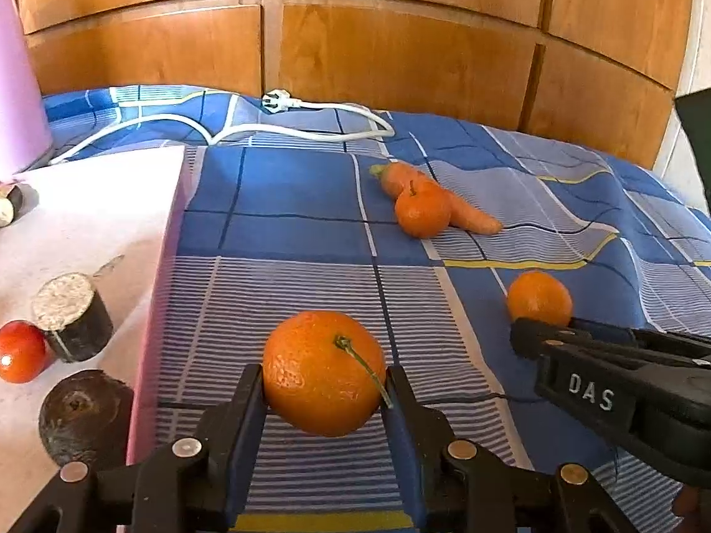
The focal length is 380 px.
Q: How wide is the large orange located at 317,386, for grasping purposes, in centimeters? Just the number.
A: 3.5
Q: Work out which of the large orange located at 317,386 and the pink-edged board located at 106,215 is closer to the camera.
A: large orange
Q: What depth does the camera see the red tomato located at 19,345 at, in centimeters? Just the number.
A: 12.3
